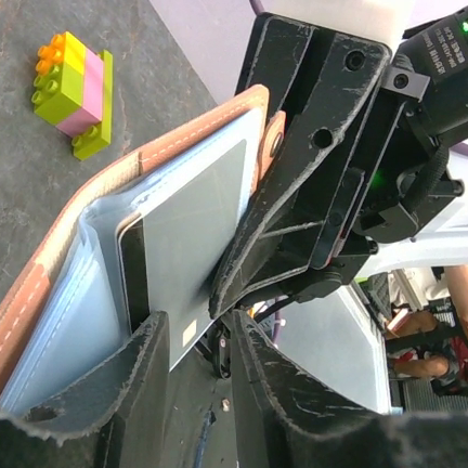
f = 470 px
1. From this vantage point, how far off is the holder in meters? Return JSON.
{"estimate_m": 0.098}
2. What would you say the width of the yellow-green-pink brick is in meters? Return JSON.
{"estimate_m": 0.059}
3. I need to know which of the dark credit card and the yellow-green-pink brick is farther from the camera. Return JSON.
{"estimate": "yellow-green-pink brick"}
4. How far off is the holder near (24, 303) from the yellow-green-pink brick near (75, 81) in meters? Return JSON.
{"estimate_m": 0.287}
